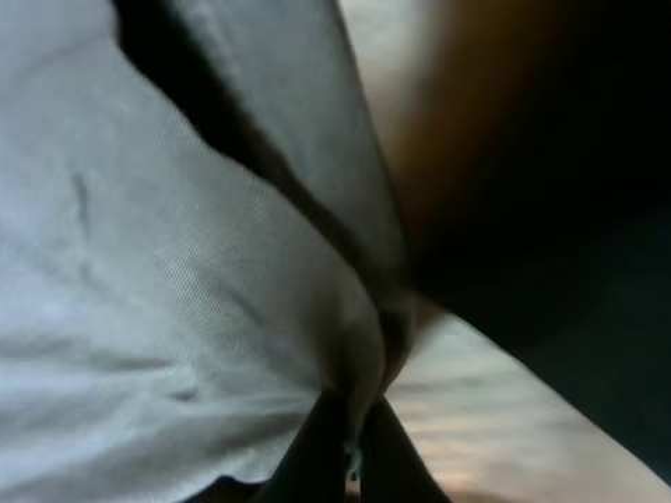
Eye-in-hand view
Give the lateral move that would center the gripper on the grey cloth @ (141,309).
0.045 meters left or so.

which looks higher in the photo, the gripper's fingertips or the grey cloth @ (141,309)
In the photo, the grey cloth @ (141,309) appears higher than the gripper's fingertips.

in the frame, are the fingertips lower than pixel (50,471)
No.

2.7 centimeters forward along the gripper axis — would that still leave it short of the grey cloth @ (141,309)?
No.

